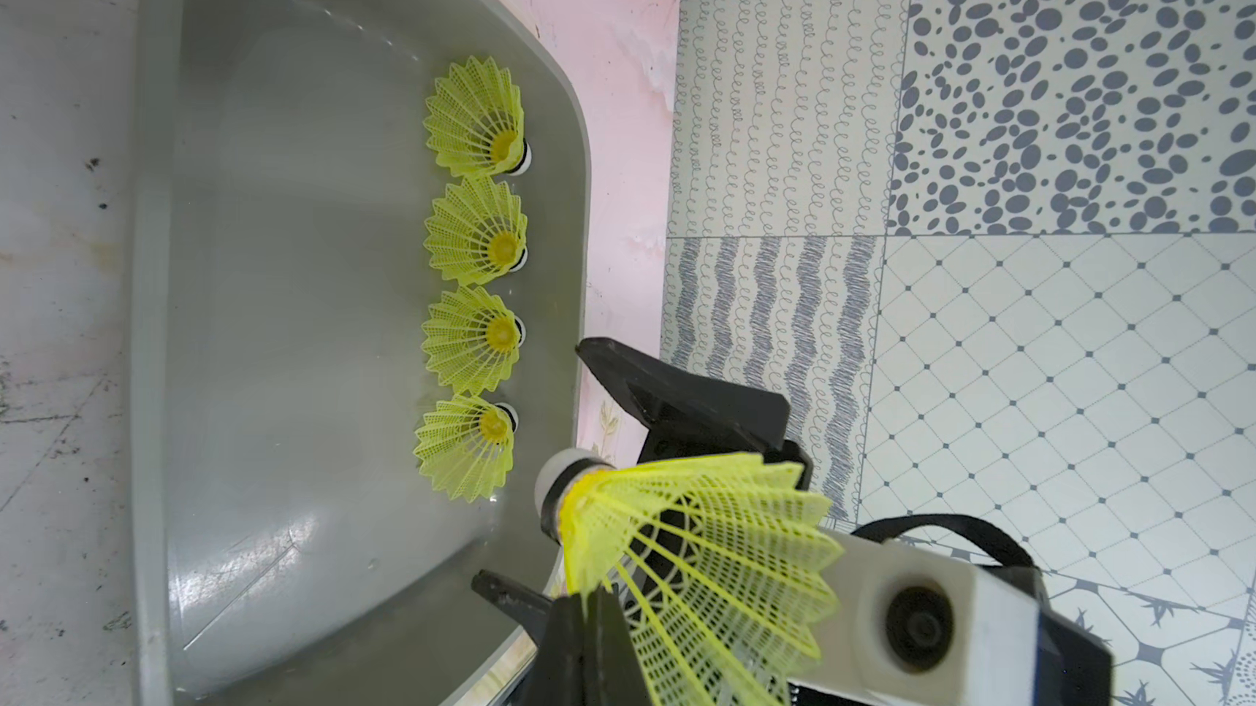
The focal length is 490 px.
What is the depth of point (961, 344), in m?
0.58
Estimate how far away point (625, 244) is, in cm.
55.8
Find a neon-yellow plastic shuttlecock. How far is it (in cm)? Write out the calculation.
Location: (473, 123)
Opposite edges: (423, 122), (522, 111)
Span in pixels = √((522 - 423)² + (122 - 111)²) = 100 px
Physical span ≈ 6.0 cm
Distance = focal length × physical span / span in pixels = 490 × 6.0 / 100 = 29.4 cm
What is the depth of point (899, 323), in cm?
61.0
